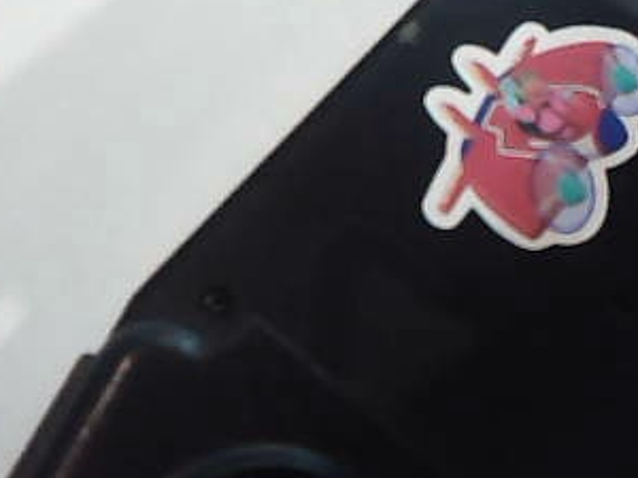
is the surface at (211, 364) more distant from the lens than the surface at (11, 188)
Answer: no
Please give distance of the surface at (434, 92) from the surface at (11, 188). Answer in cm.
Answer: 6.5
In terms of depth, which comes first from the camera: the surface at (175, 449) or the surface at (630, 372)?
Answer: surface at (175, 449)
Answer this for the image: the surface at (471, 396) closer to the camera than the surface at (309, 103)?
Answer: yes
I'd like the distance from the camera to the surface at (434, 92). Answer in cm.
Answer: 14.2
